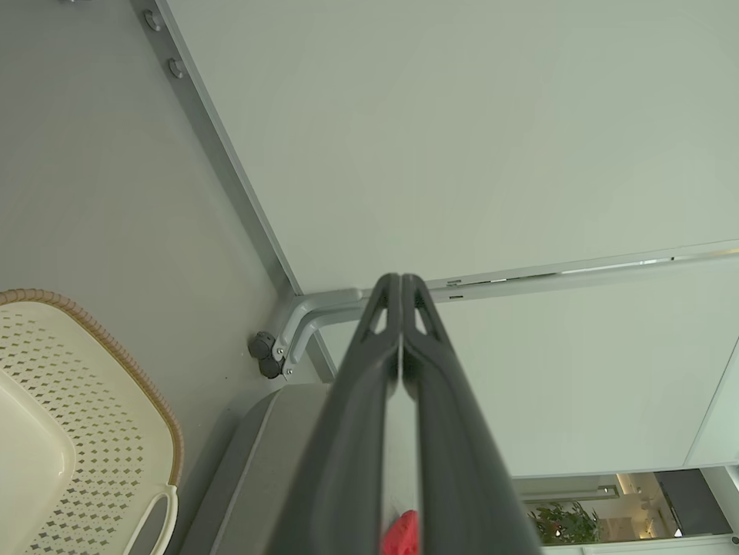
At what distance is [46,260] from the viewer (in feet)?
1.610

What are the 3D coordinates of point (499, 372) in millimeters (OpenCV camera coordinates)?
(386, 282, 1106)

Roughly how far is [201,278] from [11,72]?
418 mm

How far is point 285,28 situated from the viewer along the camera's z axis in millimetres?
637

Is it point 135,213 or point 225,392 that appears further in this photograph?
point 225,392

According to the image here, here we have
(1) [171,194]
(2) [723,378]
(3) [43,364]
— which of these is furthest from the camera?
(2) [723,378]

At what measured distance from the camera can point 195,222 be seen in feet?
2.530

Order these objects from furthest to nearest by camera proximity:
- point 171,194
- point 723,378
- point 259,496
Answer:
point 723,378
point 171,194
point 259,496

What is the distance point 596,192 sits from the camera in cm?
74.9

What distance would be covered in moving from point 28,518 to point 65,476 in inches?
2.09

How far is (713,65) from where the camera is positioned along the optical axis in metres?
0.580

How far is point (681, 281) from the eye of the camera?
857 mm

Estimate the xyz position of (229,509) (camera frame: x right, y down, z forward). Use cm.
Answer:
(-21.8, 36.1, 59.8)

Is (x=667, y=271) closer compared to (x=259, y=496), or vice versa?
(x=259, y=496)

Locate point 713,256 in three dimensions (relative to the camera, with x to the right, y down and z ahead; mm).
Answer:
(789, -48, 802)

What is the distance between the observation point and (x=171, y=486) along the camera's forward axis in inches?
17.75

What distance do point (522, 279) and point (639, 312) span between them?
1.082 ft

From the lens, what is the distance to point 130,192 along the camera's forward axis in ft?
2.055

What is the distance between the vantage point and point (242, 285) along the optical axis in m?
0.896

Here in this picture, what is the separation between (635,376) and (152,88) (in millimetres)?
1395

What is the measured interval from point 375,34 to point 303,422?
700 mm

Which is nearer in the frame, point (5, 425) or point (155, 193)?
point (5, 425)

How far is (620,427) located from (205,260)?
4.447 ft
